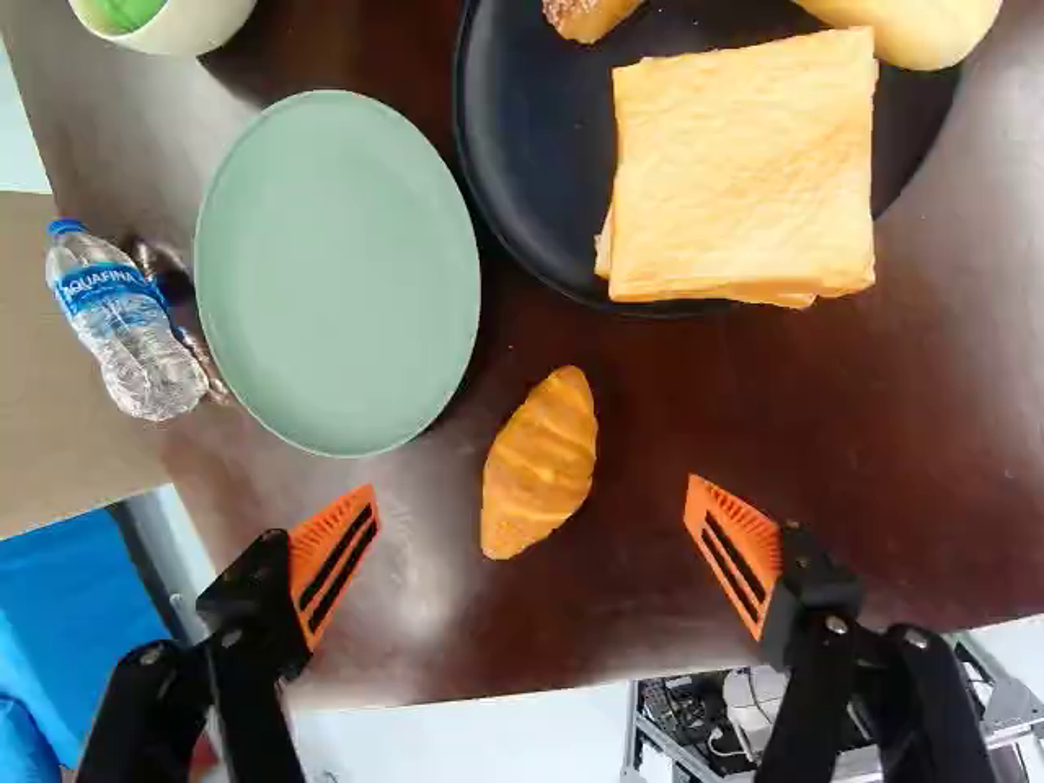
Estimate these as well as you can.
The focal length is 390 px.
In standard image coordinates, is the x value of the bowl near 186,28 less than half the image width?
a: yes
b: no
a
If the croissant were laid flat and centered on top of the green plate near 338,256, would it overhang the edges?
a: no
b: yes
a
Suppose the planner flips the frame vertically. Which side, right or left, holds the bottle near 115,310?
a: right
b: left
b
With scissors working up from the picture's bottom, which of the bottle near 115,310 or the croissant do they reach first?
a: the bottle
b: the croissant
b
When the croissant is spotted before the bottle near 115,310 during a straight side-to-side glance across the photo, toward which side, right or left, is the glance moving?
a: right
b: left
b
